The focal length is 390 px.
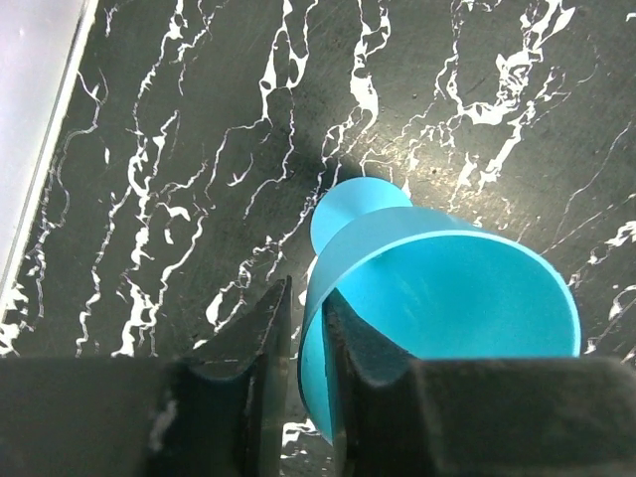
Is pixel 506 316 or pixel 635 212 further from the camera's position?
pixel 635 212

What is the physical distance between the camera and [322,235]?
274 millimetres

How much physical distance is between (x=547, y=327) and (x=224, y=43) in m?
0.24

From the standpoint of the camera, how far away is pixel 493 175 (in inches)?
10.30

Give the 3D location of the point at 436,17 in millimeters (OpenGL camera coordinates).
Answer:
(78, 138, -238)

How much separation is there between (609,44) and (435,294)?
0.20 metres

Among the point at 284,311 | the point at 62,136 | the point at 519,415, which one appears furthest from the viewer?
the point at 62,136

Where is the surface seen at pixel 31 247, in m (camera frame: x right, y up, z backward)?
(-0.212, -0.005, -0.292)

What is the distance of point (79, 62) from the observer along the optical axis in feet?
0.83

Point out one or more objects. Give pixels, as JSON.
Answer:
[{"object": "teal wine glass", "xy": [447, 288]}]

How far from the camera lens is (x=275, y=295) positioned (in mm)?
127

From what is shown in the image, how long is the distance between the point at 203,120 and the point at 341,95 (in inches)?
3.68

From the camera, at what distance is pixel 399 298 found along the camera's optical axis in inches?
7.29

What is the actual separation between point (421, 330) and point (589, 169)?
0.18 m

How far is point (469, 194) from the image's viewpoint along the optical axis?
0.27 m

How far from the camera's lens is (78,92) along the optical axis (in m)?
0.26

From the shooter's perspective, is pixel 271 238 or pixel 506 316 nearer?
pixel 506 316

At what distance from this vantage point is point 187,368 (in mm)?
38
